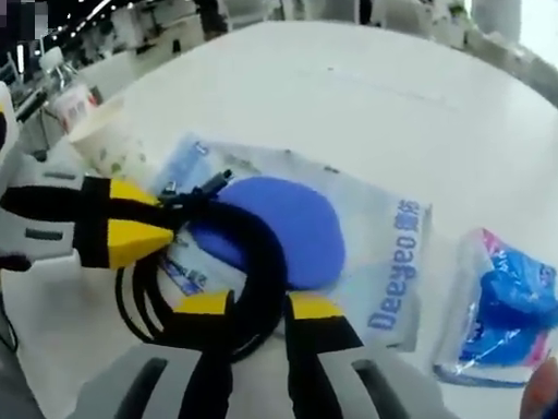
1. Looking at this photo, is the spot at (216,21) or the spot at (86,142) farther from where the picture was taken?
spot at (216,21)
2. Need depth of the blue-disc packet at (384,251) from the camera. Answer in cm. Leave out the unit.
13
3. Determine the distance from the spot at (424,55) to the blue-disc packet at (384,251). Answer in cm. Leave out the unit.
60
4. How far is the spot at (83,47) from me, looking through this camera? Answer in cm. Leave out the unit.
232
